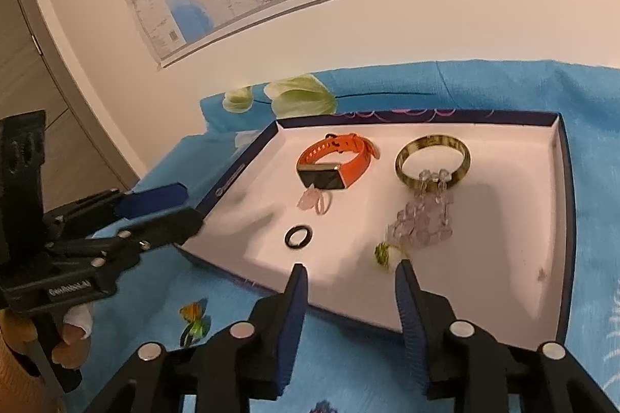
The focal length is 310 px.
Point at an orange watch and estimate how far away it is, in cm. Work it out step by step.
Location: (321, 174)
Edge pixels: (305, 186), (365, 138)
Span in the image = sqrt((365 - 305)^2 + (186 - 138)^2) = 77 px
Actual span ≈ 6.8 cm
Depth = focal length * actual span / span in the image = 310 * 6.8 / 77 = 27.4 cm
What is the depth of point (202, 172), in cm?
38.6
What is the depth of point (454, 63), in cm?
28.4
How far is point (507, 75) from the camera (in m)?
0.252
